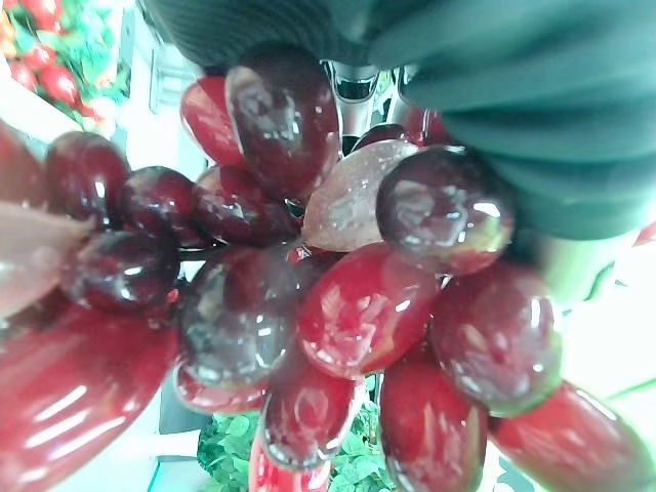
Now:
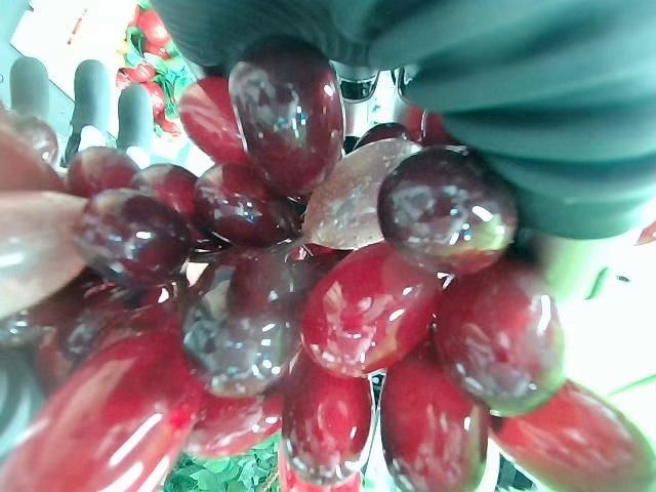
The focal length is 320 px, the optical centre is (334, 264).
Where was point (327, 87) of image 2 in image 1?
moved
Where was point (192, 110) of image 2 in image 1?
moved
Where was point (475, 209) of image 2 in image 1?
moved
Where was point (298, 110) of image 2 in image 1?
moved
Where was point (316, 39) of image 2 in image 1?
on the gripper
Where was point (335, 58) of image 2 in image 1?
on the gripper
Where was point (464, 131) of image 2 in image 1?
on the gripper
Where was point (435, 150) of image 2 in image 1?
on the gripper
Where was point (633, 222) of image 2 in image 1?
on the gripper
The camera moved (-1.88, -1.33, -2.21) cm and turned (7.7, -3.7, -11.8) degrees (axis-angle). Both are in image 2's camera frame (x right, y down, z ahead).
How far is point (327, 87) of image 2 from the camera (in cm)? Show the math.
Match in image 1: it moved, so can't triangulate
Depth ≈ 7.7 cm
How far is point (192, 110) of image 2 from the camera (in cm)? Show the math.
Match in image 1: it moved, so can't triangulate
Depth ≈ 9.6 cm
